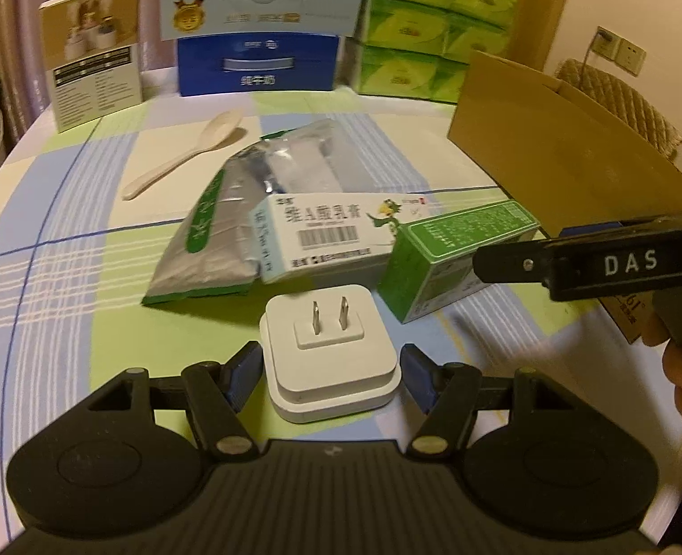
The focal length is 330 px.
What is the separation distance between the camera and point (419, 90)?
46.2 centimetres

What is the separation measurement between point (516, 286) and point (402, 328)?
4.34 inches

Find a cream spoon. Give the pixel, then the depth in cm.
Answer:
(183,157), 27.1 cm

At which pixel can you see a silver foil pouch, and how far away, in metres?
(219,242), 0.173 metres

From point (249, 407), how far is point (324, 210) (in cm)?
10.5

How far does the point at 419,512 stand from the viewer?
4.4 centimetres

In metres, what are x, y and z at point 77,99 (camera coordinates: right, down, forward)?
(-0.329, -0.220, 0.274)

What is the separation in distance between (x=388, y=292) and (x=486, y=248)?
0.234 ft

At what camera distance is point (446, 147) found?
1.226 ft

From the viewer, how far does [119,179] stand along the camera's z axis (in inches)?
9.68

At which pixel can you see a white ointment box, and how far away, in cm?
(330, 232), 16.5 cm

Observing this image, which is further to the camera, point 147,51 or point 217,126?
point 147,51

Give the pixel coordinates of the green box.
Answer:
[451, 260]

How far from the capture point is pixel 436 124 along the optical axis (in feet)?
1.371

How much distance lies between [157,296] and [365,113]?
34.8 centimetres

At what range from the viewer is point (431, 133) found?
39.4 cm

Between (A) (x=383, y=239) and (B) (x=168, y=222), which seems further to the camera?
(B) (x=168, y=222)

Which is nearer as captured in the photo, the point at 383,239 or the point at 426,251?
the point at 426,251

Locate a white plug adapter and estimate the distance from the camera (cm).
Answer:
(330, 354), 13.8 cm

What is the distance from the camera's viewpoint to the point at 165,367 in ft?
0.509

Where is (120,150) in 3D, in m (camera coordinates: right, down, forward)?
(-0.230, -0.131, 0.275)

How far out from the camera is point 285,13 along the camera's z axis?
32.7cm
